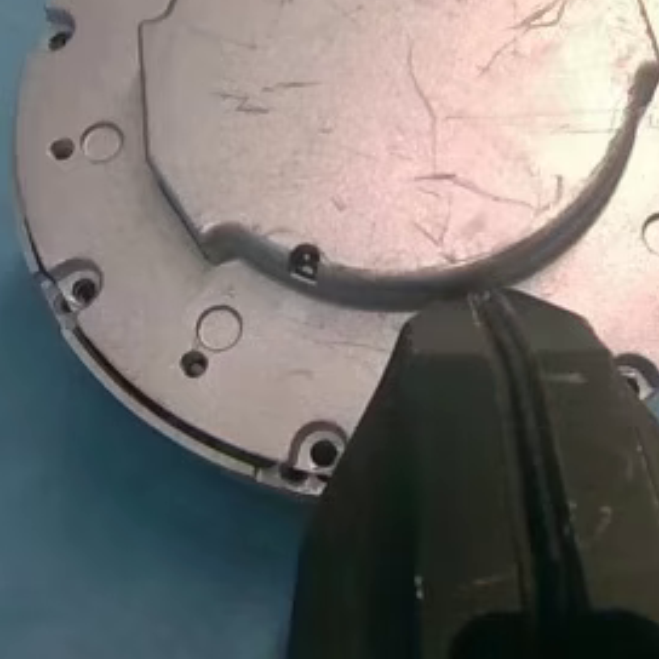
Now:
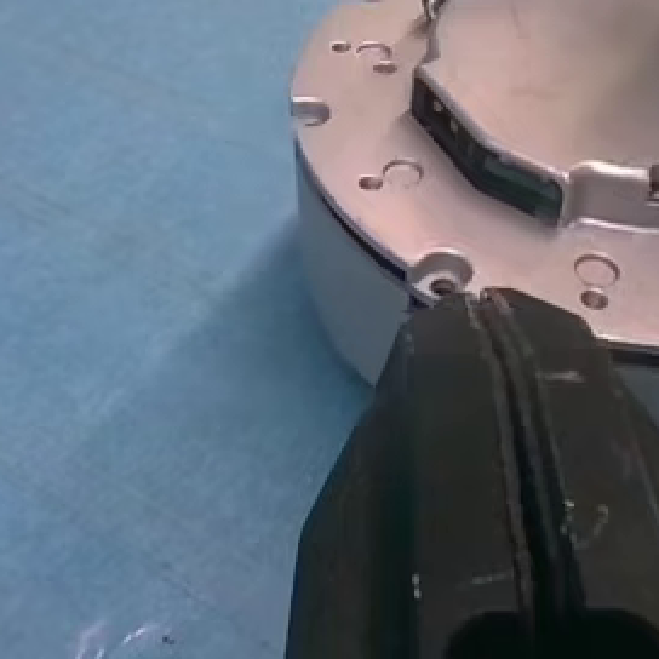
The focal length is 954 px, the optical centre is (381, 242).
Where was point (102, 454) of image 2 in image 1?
out of view
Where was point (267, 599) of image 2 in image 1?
out of view
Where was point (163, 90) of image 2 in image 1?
out of view
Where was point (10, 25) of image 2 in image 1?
out of view
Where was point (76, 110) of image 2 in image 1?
out of view
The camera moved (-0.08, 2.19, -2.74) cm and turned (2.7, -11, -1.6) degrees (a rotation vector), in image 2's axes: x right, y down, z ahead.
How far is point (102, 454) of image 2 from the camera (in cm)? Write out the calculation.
Same point in image 1: out of view, so can't triangulate
Depth by eye: about 13.7 cm
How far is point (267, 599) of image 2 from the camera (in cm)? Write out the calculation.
Same point in image 1: out of view, so can't triangulate
Depth by eye: about 12.2 cm
